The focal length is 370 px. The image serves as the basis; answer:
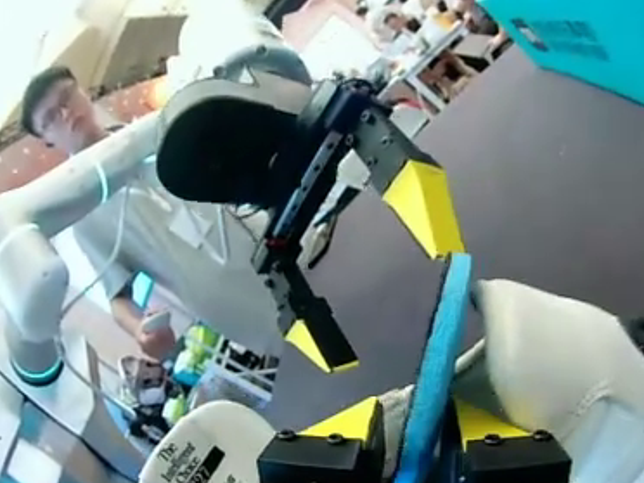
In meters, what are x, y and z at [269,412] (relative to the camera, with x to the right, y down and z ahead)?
(-0.098, 0.271, 0.543)

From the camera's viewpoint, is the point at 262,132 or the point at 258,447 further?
the point at 262,132

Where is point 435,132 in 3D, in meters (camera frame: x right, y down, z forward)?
(0.212, -0.216, 0.664)

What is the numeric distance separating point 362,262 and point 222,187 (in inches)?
15.07

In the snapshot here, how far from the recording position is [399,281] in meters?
0.417

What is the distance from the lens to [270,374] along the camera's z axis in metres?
2.101

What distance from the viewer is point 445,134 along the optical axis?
1.982ft

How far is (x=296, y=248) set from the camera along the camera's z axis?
9.53 inches

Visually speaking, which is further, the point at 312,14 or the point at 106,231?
the point at 312,14

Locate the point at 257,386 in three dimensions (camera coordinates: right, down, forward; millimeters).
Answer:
(-409, 820, 1982)

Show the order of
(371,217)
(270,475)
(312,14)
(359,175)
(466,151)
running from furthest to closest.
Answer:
(312,14), (359,175), (371,217), (466,151), (270,475)

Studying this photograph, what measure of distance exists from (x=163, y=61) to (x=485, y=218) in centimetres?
681.5

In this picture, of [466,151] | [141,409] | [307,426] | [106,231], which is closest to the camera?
[307,426]

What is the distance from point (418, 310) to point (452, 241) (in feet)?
0.741

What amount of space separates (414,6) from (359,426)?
14.959 feet

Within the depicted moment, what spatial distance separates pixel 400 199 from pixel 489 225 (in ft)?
0.706

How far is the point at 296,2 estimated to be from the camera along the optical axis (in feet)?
20.164

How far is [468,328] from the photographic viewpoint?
0.260 m

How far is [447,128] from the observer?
0.617 metres

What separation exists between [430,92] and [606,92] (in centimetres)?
224.2

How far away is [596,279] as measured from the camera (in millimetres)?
175

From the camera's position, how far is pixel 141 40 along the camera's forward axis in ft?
15.952
